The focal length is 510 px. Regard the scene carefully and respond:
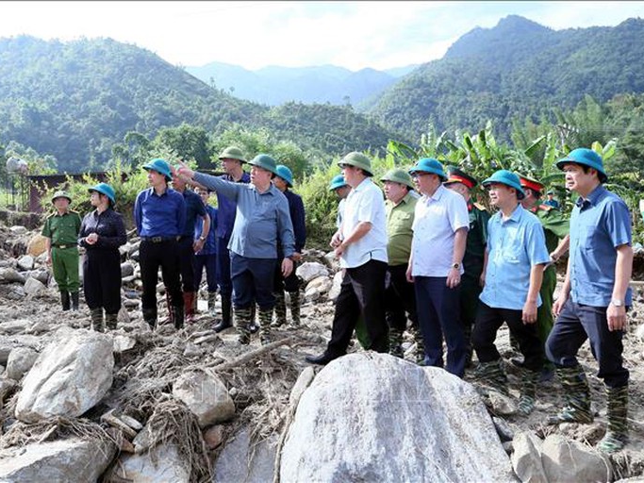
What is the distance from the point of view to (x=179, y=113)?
187ft

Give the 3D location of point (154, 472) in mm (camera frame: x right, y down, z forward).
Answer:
(-1075, 1476, 3289)

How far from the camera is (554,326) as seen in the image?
326cm

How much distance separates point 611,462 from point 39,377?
3732 mm

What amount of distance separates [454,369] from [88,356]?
2649mm

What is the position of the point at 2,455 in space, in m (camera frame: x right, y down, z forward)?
(-2.04, 1.36, 3.26)

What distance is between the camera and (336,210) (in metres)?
10.3

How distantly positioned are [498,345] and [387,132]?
142 feet

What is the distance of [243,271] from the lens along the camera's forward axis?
4.39 m

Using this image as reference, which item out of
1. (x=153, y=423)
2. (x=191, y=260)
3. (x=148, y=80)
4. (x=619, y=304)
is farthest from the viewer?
(x=148, y=80)

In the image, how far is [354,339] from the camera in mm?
5295

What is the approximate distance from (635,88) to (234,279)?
39.5 meters

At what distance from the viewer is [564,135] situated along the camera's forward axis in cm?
1486

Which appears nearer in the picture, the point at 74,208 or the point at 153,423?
the point at 153,423

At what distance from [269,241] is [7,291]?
6587mm

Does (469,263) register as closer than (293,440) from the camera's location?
No

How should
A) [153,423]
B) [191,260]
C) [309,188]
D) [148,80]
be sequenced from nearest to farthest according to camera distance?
[153,423] < [191,260] < [309,188] < [148,80]

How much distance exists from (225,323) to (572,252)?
347 cm

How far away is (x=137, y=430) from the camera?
3474mm

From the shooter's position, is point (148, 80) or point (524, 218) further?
point (148, 80)

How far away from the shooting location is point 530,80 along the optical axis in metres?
69.0

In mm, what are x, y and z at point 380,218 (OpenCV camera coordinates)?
(442, -175, 3891)

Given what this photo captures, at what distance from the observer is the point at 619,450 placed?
2.98 metres
